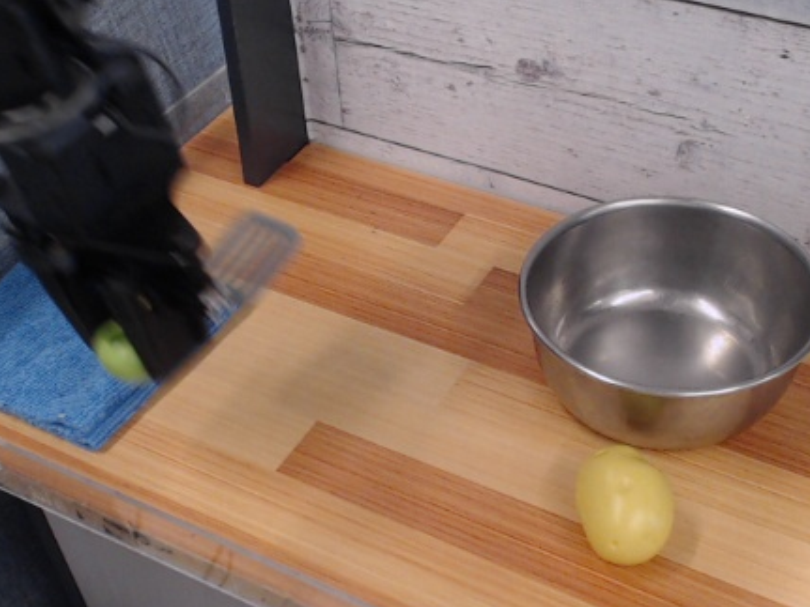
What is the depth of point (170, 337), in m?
0.404
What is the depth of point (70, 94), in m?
0.342
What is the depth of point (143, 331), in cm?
38.5
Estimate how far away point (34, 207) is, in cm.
37.1
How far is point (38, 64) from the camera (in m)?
0.329
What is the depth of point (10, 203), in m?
0.388
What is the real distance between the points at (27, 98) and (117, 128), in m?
0.032
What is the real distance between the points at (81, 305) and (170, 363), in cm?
4.1
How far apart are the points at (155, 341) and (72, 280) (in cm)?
4.2
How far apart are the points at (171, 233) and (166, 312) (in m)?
0.034
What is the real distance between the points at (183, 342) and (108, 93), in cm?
9.5
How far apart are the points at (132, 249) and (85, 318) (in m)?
0.064
